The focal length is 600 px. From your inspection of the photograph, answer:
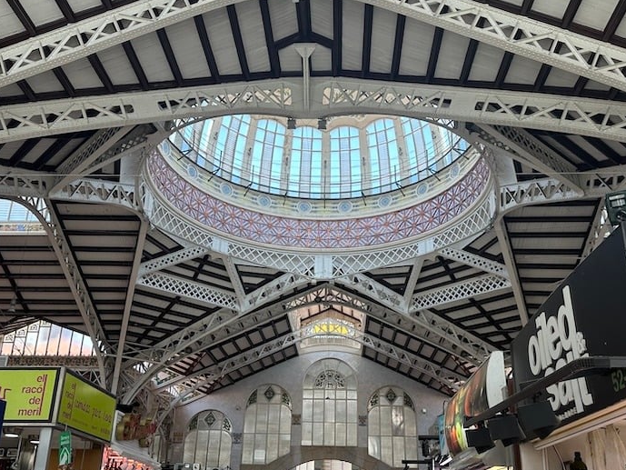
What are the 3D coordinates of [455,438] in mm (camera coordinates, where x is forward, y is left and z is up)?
(8503, -2037, -2907)

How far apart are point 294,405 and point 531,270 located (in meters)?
21.1

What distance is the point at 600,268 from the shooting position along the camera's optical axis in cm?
428

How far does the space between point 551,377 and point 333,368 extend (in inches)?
1404

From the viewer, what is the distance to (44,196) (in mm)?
17080

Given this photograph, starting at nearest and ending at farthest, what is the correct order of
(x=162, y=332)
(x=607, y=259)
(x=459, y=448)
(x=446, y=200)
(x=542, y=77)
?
(x=607, y=259) < (x=459, y=448) < (x=542, y=77) < (x=446, y=200) < (x=162, y=332)

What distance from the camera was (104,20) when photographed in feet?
34.8

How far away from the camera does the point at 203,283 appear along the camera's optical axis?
24.8 meters

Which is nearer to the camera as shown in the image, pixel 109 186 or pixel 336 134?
pixel 109 186

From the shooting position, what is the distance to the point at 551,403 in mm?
5086

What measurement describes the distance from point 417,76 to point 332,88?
1900 mm

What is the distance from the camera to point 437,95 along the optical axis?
1276 centimetres

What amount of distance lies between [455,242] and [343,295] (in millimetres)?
7163

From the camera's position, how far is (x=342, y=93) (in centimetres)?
1368

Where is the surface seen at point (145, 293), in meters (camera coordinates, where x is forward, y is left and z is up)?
(24.78, 6.85, -2.40)

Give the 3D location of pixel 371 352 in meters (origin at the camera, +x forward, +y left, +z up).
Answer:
(38.12, -3.70, -7.46)

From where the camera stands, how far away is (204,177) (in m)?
23.9

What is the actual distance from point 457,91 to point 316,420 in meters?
28.9

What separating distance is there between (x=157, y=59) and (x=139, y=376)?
19.2 meters

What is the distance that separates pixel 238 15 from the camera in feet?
40.5

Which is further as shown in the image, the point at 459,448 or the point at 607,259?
the point at 459,448

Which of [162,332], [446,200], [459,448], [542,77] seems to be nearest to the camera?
[459,448]

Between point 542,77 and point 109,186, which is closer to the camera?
point 542,77
